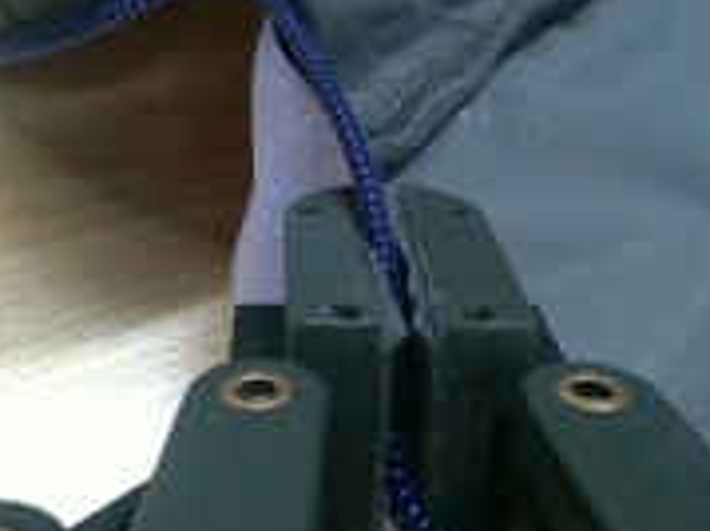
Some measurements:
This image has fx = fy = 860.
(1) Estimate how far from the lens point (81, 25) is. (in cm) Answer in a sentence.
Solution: Point (81, 25) sits 14 cm from the camera.
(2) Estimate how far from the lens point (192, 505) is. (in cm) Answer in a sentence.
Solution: Point (192, 505) sits 6 cm from the camera.
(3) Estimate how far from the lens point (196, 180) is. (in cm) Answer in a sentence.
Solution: Point (196, 180) sits 18 cm from the camera.
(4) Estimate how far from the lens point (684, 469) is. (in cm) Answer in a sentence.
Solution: Point (684, 469) sits 7 cm from the camera.
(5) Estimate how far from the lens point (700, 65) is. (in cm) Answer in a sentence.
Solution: Point (700, 65) sits 21 cm from the camera.
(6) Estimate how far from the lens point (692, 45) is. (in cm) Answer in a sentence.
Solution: Point (692, 45) sits 21 cm from the camera.
